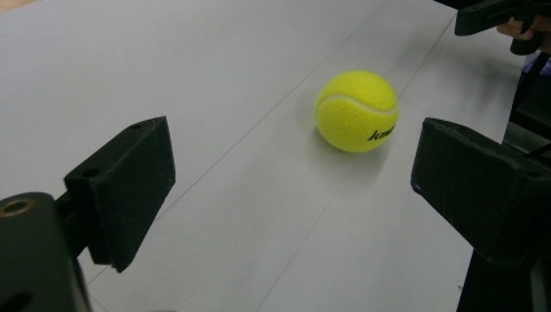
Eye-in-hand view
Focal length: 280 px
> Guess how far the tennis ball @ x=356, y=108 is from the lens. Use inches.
8.1 inches
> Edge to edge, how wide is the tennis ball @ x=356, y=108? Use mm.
62 millimetres
